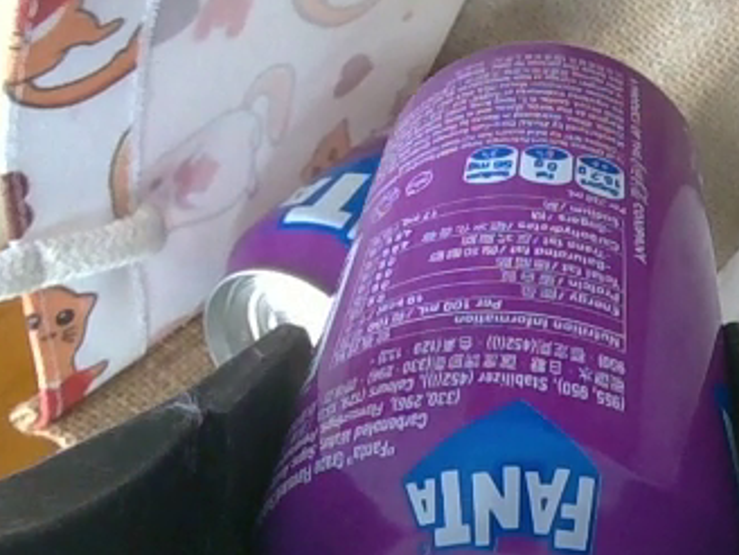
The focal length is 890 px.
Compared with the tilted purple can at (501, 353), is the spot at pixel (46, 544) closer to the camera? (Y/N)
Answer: Y
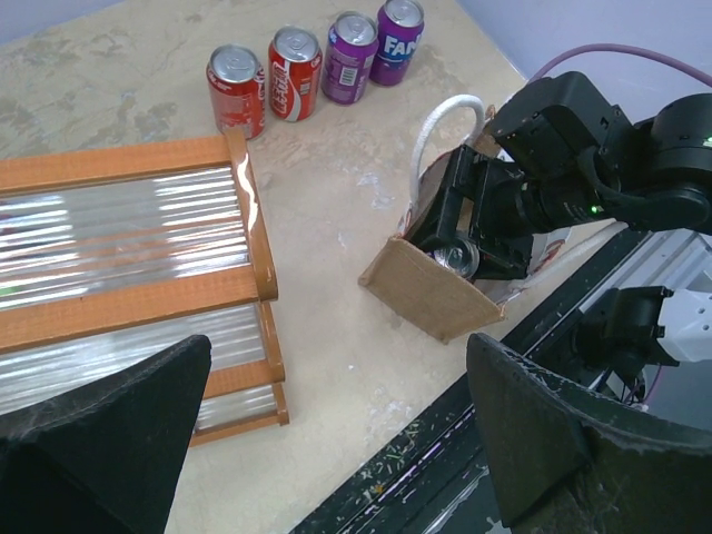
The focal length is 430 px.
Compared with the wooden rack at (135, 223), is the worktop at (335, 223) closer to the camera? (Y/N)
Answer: N
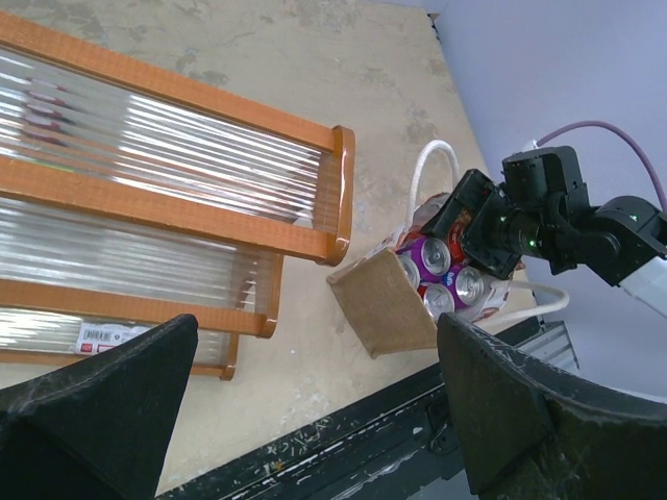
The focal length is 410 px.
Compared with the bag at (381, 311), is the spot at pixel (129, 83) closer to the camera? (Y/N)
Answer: Y
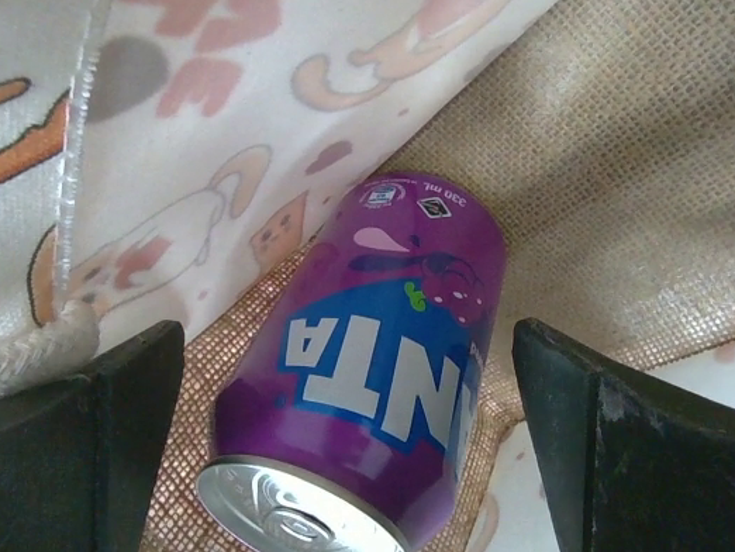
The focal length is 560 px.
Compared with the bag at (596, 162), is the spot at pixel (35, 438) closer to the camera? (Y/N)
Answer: Y
